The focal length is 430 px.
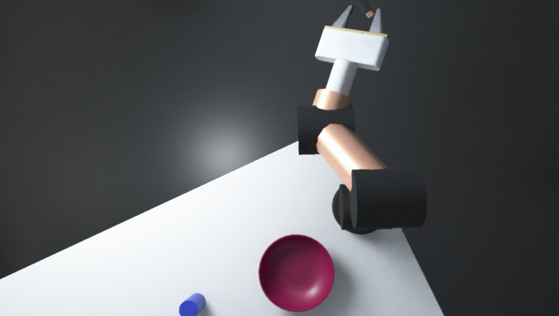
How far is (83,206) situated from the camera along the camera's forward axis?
1924 millimetres

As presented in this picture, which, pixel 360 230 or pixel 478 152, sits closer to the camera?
pixel 360 230

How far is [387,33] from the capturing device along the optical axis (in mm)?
1955

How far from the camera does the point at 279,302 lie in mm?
978

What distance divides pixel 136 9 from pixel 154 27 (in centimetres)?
13.1

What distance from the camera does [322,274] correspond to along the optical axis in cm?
100.0

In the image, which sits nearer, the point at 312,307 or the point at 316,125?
the point at 316,125

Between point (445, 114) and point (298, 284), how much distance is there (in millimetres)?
1230

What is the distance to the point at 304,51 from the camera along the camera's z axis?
1.96 metres

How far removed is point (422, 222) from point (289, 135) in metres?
1.28

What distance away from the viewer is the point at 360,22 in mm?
1967

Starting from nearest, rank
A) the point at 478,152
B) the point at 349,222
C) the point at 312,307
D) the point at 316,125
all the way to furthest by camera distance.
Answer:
the point at 316,125, the point at 349,222, the point at 312,307, the point at 478,152

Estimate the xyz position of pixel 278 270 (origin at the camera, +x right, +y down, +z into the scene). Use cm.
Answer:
(-0.2, 26.8, 101.4)

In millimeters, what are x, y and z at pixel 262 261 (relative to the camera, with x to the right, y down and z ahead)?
(-40, 238, 982)

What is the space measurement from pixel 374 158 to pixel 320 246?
33.5 cm

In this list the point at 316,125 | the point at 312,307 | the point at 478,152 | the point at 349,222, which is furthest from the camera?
the point at 478,152

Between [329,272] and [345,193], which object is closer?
[345,193]

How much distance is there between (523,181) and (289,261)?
4.368 feet

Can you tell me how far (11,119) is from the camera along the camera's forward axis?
199.0cm

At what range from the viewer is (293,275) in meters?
1.01

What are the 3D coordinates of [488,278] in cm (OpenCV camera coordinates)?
(88.3, 50.8, 180.6)

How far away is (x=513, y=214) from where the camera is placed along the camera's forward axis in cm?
183.2

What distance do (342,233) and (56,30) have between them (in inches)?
69.38
